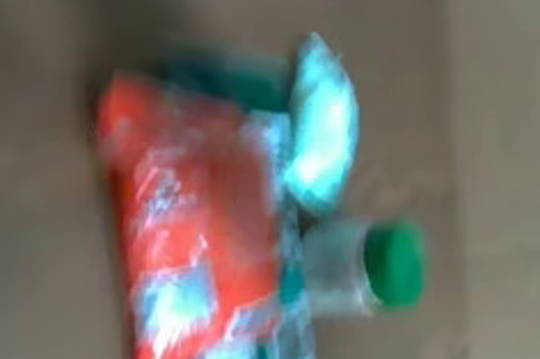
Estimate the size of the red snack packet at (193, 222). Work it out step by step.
Physical size ≈ 14.8 cm
Endpoints: (176, 94), (210, 348)
Size in the image = √((210 − 176)² + (348 − 94)²) = 256 px
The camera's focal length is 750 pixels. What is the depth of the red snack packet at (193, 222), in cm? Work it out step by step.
Distance = focal length × physical size ÷ size in the image = 750 × 14.8 ÷ 256 = 43.4 cm
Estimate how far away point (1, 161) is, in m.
0.346
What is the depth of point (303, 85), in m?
0.580
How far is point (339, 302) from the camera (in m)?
0.571
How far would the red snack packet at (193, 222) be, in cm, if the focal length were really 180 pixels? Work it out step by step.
Distance = focal length × physical size ÷ size in the image = 180 × 14.8 ÷ 256 = 10.4 cm
